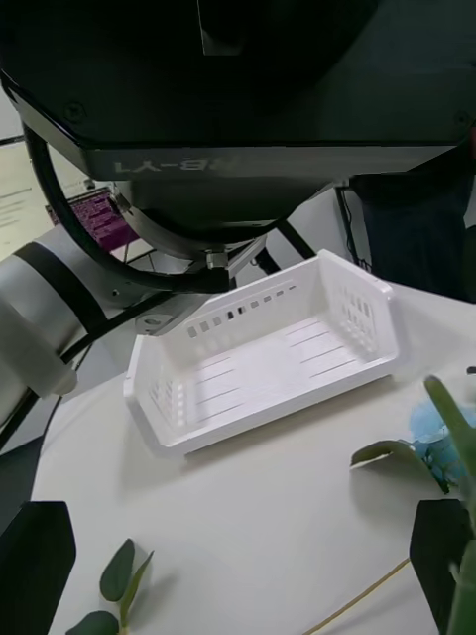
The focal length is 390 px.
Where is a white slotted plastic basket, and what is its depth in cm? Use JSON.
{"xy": [326, 324], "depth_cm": 68.6}
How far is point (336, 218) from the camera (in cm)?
225.6
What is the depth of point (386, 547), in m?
0.330
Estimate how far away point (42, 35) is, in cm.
7.4
